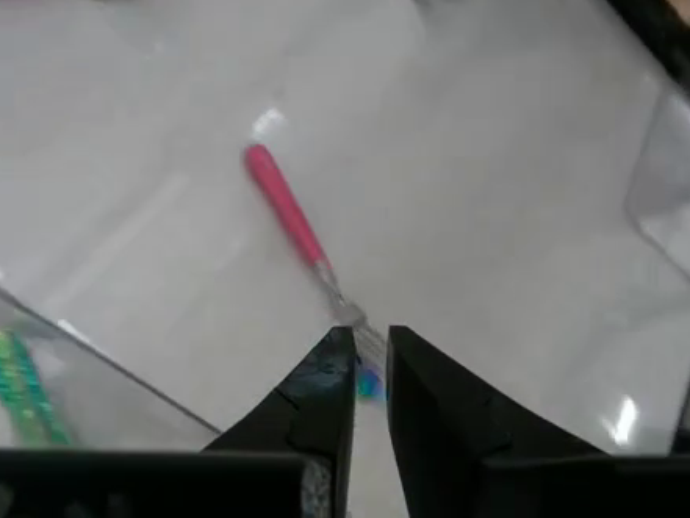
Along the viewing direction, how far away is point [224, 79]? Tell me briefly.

Estimated at 37.1 centimetres.

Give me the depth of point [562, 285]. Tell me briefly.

48.4 centimetres or so.

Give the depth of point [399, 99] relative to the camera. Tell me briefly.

Looks like 44.3 centimetres.

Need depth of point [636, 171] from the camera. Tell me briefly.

Around 57.5 centimetres.

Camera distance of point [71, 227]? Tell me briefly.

Depth: 30.0 centimetres.

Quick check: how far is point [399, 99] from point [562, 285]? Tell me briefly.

22.9 centimetres

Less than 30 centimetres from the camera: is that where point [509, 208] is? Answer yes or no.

no

